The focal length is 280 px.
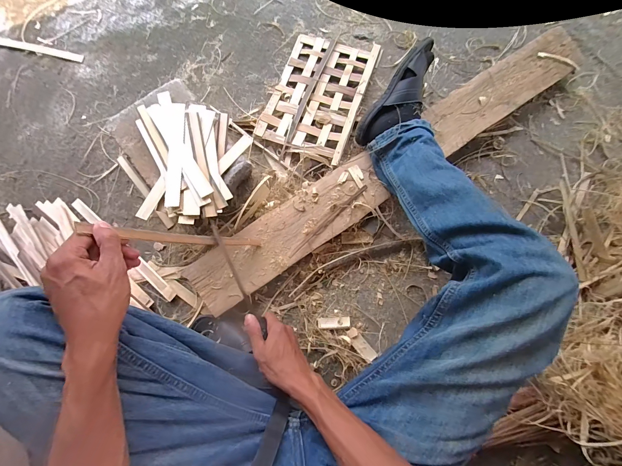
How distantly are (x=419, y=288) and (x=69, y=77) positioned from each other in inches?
41.11

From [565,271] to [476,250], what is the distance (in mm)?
96

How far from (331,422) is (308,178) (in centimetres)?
49.7

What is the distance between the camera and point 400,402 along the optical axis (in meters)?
0.38

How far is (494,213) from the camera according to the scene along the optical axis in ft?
1.37

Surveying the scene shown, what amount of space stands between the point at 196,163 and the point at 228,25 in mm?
507

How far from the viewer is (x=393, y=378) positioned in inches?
15.32

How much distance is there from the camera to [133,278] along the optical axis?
63.1 centimetres

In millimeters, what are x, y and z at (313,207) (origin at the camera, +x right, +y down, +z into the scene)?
(5, -57, 627)

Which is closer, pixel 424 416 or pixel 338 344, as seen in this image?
pixel 424 416

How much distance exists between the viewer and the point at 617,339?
517mm

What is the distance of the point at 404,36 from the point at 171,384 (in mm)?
947

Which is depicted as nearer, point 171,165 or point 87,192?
point 171,165

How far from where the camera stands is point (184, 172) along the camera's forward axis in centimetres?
55.0

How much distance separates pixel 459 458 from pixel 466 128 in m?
0.63

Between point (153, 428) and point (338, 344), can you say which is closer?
point (153, 428)

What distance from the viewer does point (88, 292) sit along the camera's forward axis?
0.28 metres

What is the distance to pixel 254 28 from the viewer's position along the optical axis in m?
0.79

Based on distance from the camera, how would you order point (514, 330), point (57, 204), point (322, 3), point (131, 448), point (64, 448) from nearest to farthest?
point (64, 448) < point (131, 448) < point (514, 330) < point (57, 204) < point (322, 3)

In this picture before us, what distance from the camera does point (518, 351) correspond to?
335mm

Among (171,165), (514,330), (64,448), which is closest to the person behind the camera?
(64,448)

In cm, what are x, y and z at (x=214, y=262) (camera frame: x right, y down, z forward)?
(-20.4, 6.3, 59.9)

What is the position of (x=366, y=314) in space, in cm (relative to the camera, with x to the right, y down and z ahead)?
(12.3, 18.1, 62.7)
